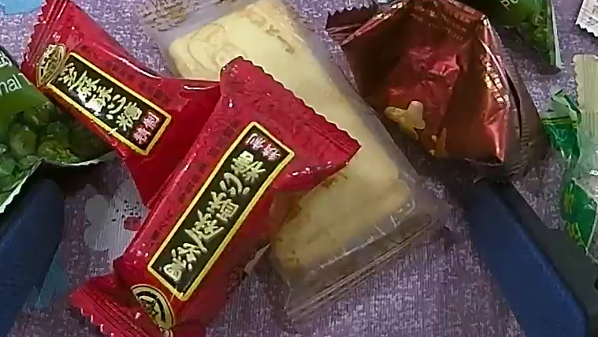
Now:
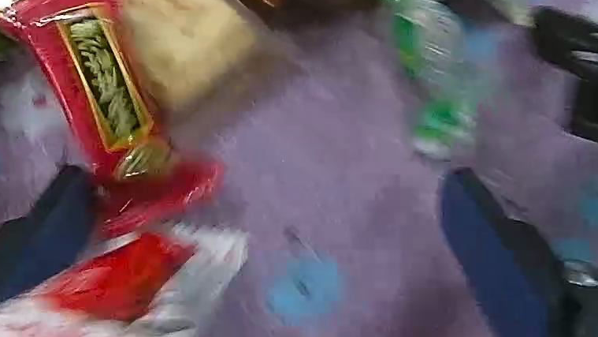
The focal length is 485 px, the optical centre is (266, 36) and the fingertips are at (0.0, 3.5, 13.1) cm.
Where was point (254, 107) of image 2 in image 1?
[392, 278]
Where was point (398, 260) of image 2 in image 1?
out of view
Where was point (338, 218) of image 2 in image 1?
out of view
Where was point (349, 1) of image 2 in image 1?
[526, 161]
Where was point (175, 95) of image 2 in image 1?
[305, 259]
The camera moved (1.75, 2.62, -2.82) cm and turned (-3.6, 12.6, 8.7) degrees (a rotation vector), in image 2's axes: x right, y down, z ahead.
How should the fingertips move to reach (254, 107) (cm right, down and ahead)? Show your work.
In image 1: (392, 278)
Lens distortion: too large to triangulate
Estimated depth: about 13.7 cm
Right of the camera = (x - centre x) * depth / focal length = (254 - 266) * 13.7 / 485 = -0.3 cm
Down from the camera = (y - centre y) * depth / focal length = (107 - 36) * 13.7 / 485 = 2.0 cm
Offset = (right, down, depth) - fingertips = (-0.3, 2.0, 13.7) - (0.0, 3.5, 13.1) = (-0.3, -1.5, 0.6) cm
If I closed now, would that point be between the fingertips? maybe
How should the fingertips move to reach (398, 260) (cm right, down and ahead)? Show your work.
In image 1: out of view, so can't triangulate
Estimated depth: about 11.5 cm
Right of the camera: about 3.5 cm
Down from the camera: about 5.9 cm
Offset = (right, down, depth) - fingertips = (3.5, 5.9, 11.5) - (0.0, 3.5, 13.1) = (3.5, 2.4, -1.6) cm
If I closed now, would that point be between the fingertips? no
